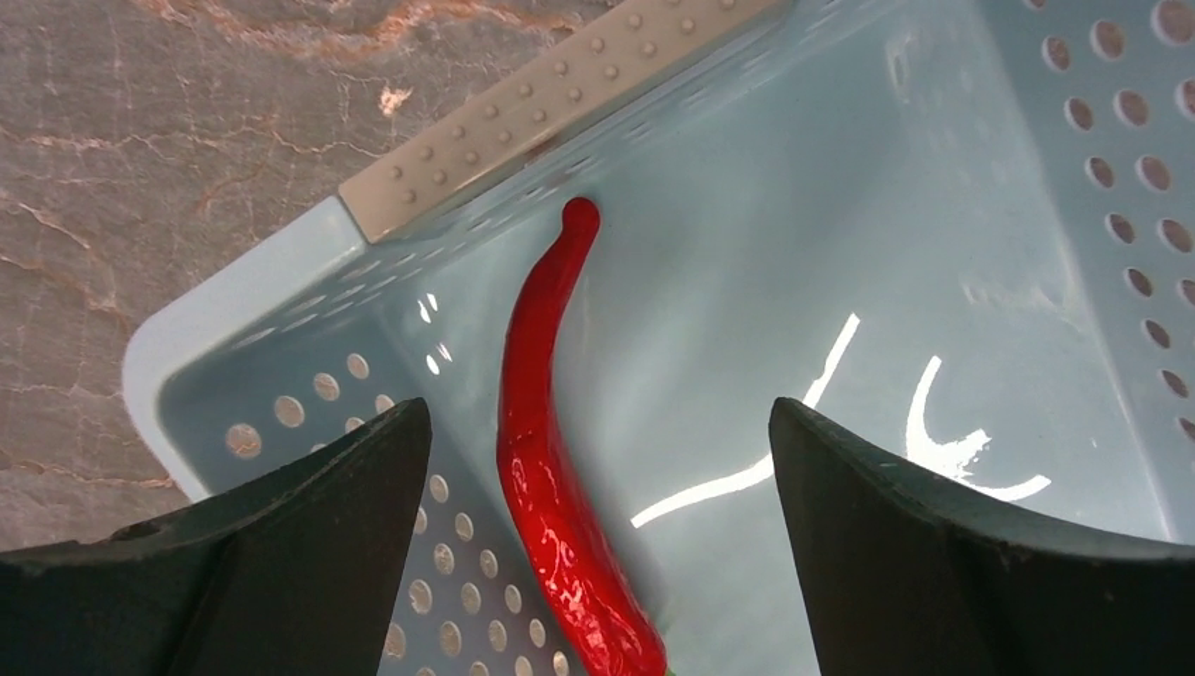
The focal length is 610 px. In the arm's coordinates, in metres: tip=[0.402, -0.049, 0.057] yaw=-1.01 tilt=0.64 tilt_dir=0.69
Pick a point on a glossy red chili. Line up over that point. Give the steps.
Glossy red chili: at (543, 423)
Spot straight below the gripper: (613, 365)
Offset right in the picture ≈ -0.019 m
Offset up in the picture ≈ -0.012 m
Picture right, in the arm's axes = (cos(yaw), sin(yaw)) = (cos(-1.01), sin(-1.01)) = (0.532, -0.847)
Picture up, in the arm's axes = (-sin(yaw), cos(yaw)) = (0.847, 0.532)
Move = offset right * picture right + offset up * picture up = -0.019 * (0.532, -0.847) + (-0.012) * (0.847, 0.532) = (-0.020, 0.010) m
New position = tip + move = (0.402, -0.049) + (-0.020, 0.010) = (0.382, -0.039) m
Length of the move = sqrt((-0.020)^2 + 0.010^2) = 0.022 m
Already lined up (within 0.02 m)? 0.022 >= 0.02, so no
